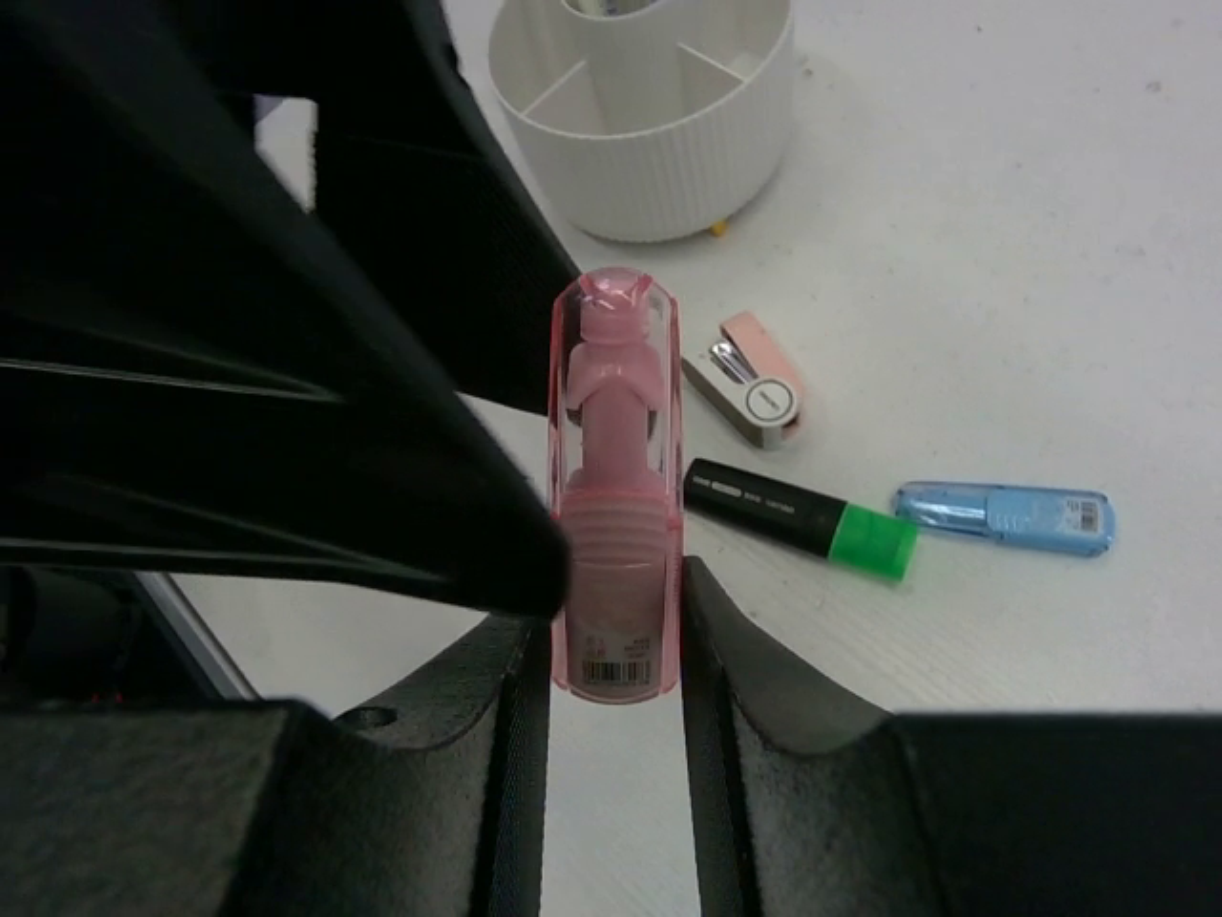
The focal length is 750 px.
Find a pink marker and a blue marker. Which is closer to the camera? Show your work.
Pink marker: pixel (617, 463), depth ≈ 12.4 cm
Blue marker: pixel (1024, 516), depth ≈ 31.0 cm
Compare the depths: 12.4 < 31.0
Closer to the camera: pink marker
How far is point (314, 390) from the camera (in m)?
0.081
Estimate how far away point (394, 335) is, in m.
0.083
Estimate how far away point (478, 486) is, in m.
0.089
